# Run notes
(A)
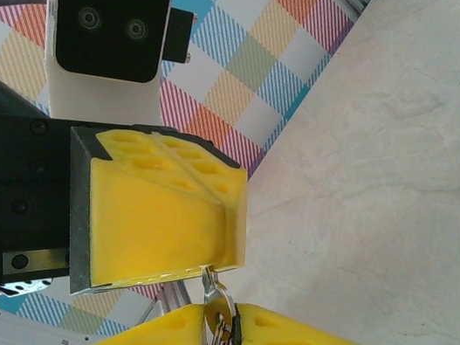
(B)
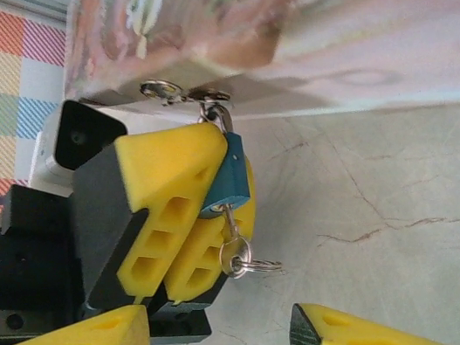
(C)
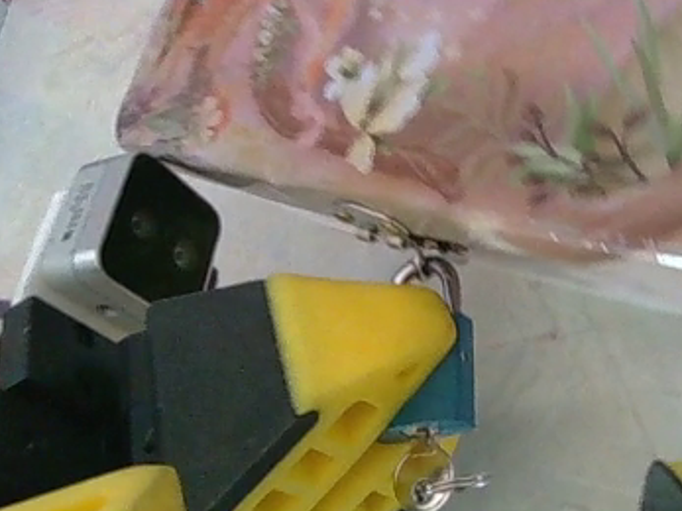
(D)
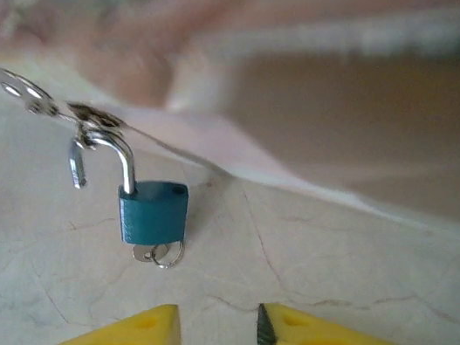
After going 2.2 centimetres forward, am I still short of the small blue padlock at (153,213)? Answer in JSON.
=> {"value": true}
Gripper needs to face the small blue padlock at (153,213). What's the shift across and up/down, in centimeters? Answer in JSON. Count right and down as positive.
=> {"right_cm": -2.3, "down_cm": -1.2}
